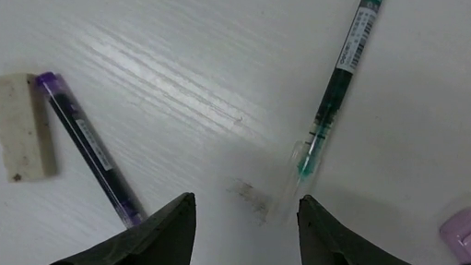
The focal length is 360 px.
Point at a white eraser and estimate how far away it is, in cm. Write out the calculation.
Position in the image: (18, 102)
Edge pixels: (13, 74), (33, 180)
Size in pixels = √((33 - 13)² + (180 - 74)²) = 108 px
Real size ≈ 5.4 cm
Distance from the camera = focal length × real size / size in pixels = 360 × 5.4 / 108 = 18.0 cm
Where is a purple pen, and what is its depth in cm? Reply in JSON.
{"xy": [52, 84], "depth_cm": 18.3}
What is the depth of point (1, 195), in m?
0.20
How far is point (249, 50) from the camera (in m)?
0.18
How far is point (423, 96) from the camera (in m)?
0.18
